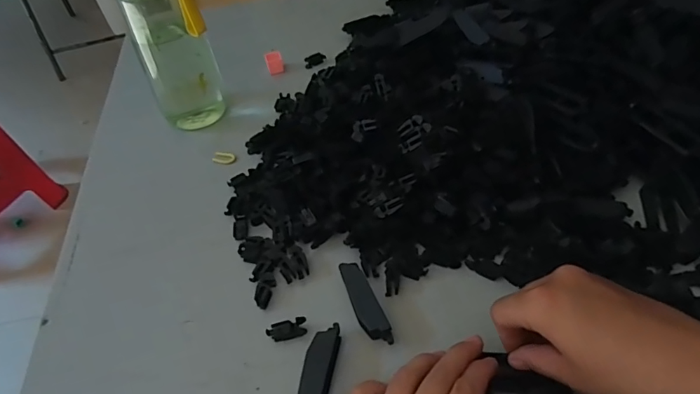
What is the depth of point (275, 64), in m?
0.59
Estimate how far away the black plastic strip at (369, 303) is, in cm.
35.3
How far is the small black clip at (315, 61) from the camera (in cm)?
60.7
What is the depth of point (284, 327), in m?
0.34
